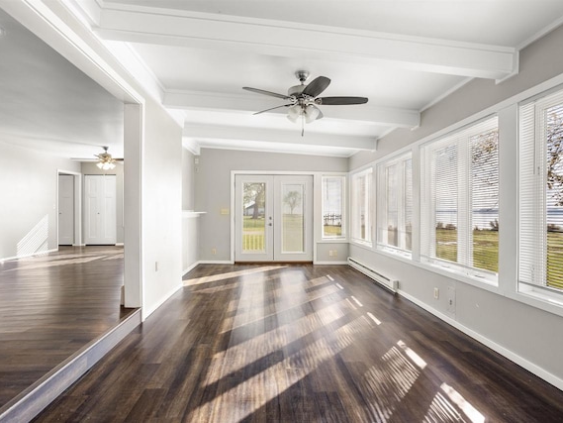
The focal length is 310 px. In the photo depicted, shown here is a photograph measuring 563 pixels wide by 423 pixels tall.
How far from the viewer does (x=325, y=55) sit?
239cm

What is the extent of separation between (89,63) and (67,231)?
8.01 m

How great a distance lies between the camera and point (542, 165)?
2.26 metres

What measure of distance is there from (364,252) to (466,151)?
319 cm

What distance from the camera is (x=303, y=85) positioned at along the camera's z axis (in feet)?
9.95

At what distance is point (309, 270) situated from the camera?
6.17m

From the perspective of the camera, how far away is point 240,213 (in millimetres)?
6982

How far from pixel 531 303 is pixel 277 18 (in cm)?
284

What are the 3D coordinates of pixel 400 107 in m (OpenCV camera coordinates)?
(1.54, -1.34, 3.92)

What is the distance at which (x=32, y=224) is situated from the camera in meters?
7.09

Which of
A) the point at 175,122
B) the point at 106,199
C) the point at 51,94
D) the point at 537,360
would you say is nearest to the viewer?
the point at 537,360

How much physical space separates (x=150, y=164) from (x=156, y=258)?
1.11 m

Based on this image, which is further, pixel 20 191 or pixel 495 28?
pixel 20 191

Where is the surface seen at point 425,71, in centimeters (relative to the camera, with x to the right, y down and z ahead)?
(134, -129, 279)

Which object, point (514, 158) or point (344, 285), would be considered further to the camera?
point (344, 285)

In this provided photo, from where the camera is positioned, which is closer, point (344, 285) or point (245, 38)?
point (245, 38)

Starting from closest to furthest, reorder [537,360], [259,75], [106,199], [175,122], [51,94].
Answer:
[537,360], [259,75], [51,94], [175,122], [106,199]

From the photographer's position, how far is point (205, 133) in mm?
5226

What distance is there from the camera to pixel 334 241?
22.8 ft

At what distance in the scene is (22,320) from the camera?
9.72 ft

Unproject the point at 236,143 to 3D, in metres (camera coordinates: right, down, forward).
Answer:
(-0.91, -1.41, 6.34)

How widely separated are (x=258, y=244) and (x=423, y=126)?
4.31 m

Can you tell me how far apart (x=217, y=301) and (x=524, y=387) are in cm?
322
